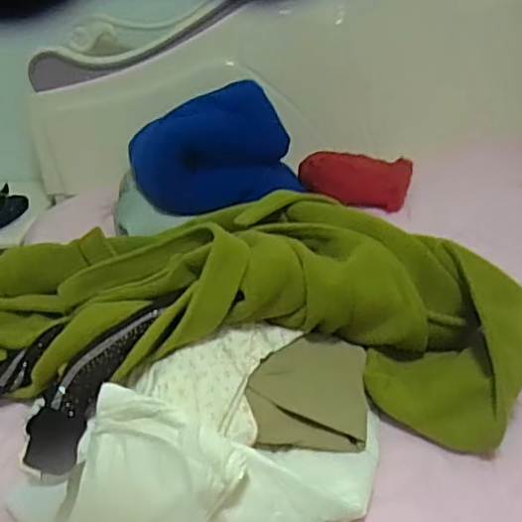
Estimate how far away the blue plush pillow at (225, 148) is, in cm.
129.9
